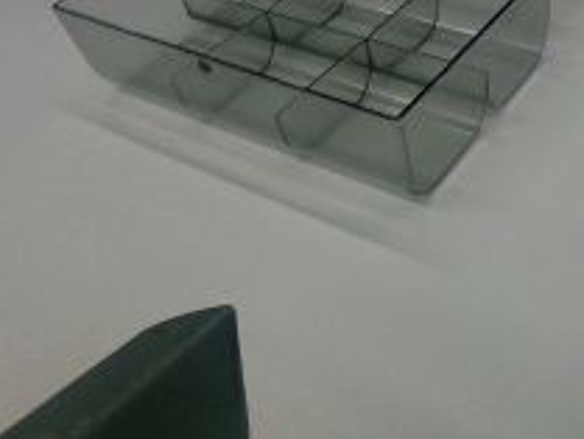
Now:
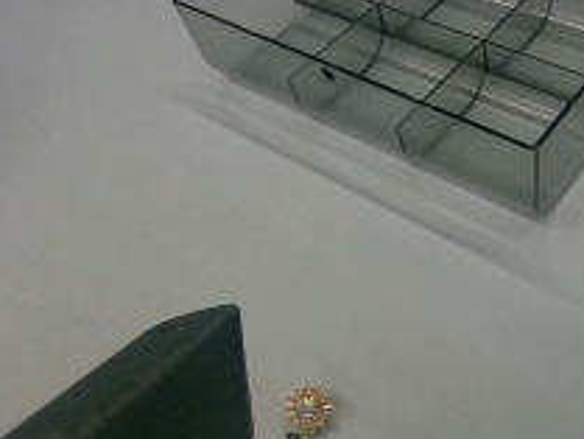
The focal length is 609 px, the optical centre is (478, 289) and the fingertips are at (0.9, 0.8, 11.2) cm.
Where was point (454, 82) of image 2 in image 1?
[337, 78]
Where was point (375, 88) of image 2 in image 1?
[252, 76]
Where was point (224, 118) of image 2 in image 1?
[113, 125]
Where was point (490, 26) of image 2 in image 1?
[374, 27]
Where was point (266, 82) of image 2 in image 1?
[155, 89]
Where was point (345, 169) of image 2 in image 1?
[234, 167]
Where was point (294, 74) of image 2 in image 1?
[177, 74]
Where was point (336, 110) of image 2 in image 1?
[227, 113]
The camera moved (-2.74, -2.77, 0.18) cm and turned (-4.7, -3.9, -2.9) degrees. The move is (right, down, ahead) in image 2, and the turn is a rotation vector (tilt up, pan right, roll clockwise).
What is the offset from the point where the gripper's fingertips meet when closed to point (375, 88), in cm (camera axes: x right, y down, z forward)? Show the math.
Match in image 1: (252, 76)
Lens distortion: small
Corrected for the turn = (252, 76) rotated by (4.7, 3.9, 2.9) degrees = (304, 13)
Disparity in y = 13 - 88 = -75 px
Pixels from centre = 13 - 289 = -276 px
Depth = (focal length · move down - pixels from centre · move ahead) / disparity = (609 · (-2.77) - (-276) · 0.18) / (-75) = (-1686.93 - (-49.68)) / (-75) = -1637.25 / (-75) = 21.8 cm
Right of the camera = (x - centre x) · depth / focal length = (375 - 478) · 21.8 / 609 = -3.7 cm
Down from the camera = (y - centre y) · depth / focal length = (88 - 289) · 21.8 / 609 = -7.2 cm
Offset = (right, down, depth) - fingertips = (-3.7, -7.2, 21.8) - (0.9, 0.8, 11.2) = (-4.6, -8.0, 10.6) cm
If I closed now, would that point be between the fingertips? no
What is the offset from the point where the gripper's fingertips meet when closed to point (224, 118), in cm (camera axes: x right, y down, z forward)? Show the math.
Match in image 1: (113, 125)
Lens distortion: small
Corrected for the turn = (113, 125) rotated by (4.7, 3.9, 2.9) degrees = (168, 60)
Disparity in y = 60 - 118 = -58 px
Pixels from centre = 60 - 289 = -229 px
Depth = (focal length · move down - pixels from centre · move ahead) / disparity = (609 · (-2.77) - (-229) · 0.18) / (-58) = (-1686.93 - (-41.22)) / (-58) = -1645.71 / (-58) = 28.4 cm
Right of the camera = (x - centre x) · depth / focal length = (224 - 478) · 28.4 / 609 = -11.8 cm
Down from the camera = (y - centre y) · depth / focal length = (118 - 289) · 28.4 / 609 = -8.0 cm
Offset = (right, down, depth) - fingertips = (-11.8, -8.0, 28.4) - (0.9, 0.8, 11.2) = (-12.7, -8.8, 17.2) cm
If I closed now, would that point be between the fingertips? no
